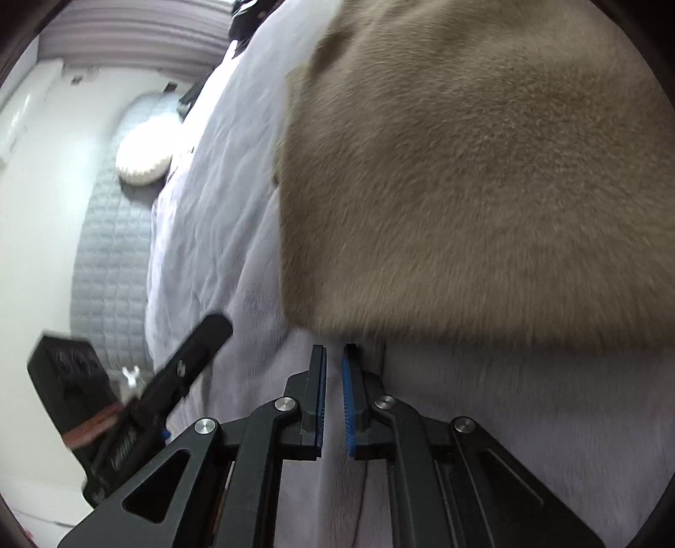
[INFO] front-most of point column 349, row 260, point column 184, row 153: Point column 349, row 260
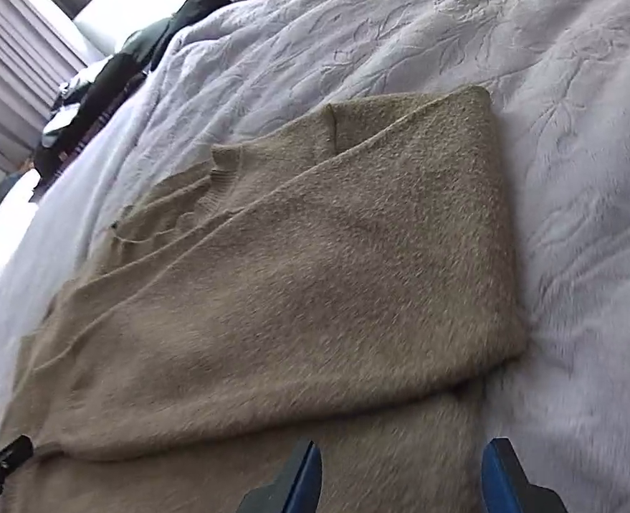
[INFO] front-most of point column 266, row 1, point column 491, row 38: Point column 491, row 38
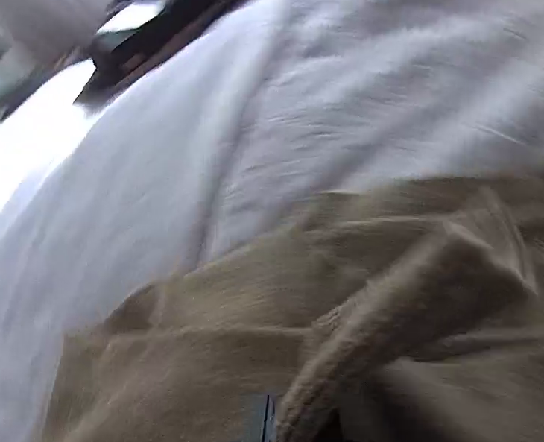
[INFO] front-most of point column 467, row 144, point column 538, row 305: Point column 538, row 305
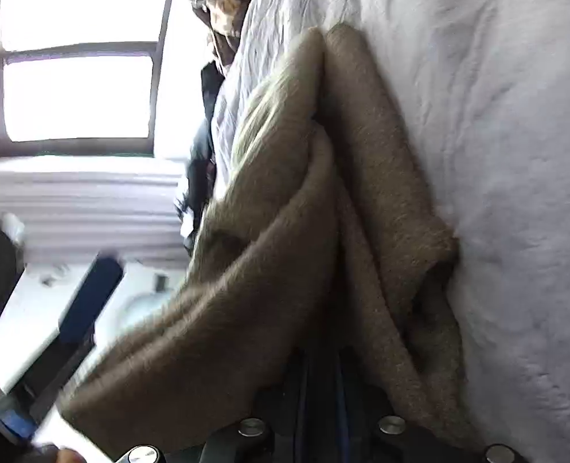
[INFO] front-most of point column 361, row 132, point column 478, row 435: Point column 478, row 435
